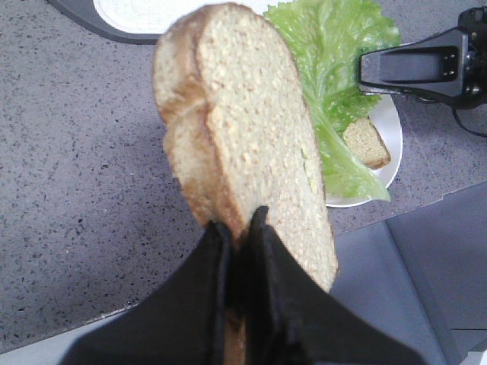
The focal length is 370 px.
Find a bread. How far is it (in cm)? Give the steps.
Pixel: (362, 138)
Edge pixels: (352, 123), (381, 167)
Span in pixels = sqrt((381 - 352)^2 + (167 - 123)^2) = 53 px
Real span ≈ 4.8 cm
Distance = focal length * real span / span in pixels = 370 * 4.8 / 53 = 33.5 cm
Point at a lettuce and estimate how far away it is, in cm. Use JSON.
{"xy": [327, 33], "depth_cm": 31.0}
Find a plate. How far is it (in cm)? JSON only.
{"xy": [384, 117], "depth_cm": 37.8}
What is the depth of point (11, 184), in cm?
23.9
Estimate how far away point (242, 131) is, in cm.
11.7
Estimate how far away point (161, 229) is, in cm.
26.5
